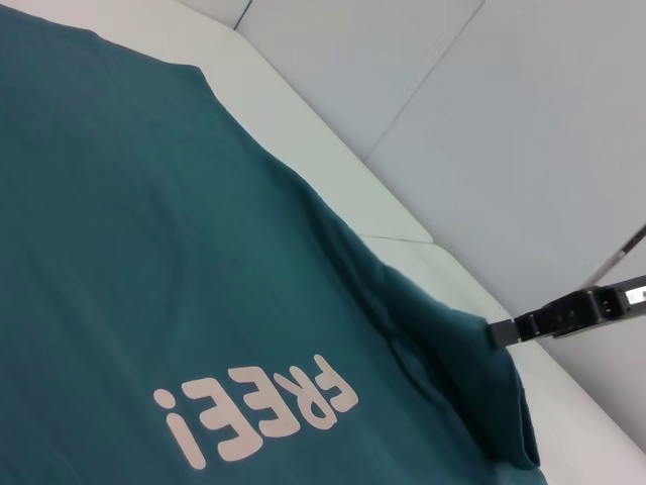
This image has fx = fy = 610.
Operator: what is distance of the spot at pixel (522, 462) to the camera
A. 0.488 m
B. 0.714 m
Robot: A
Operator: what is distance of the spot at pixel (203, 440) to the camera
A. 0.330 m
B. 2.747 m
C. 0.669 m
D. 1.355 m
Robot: A
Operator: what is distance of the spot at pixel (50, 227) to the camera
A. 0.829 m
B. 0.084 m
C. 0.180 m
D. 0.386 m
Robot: D
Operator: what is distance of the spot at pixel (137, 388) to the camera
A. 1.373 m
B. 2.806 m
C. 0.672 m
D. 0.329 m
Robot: D
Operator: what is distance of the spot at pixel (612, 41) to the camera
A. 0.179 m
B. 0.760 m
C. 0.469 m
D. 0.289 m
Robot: B
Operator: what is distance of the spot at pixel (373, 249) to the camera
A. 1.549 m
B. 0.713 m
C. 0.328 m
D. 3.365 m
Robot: B
